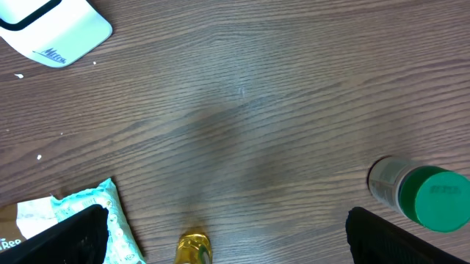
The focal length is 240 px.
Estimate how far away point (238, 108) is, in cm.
31.0
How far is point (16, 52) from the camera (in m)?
0.295
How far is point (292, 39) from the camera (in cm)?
30.6
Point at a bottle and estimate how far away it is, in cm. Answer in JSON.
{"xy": [421, 190], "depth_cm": 24.3}
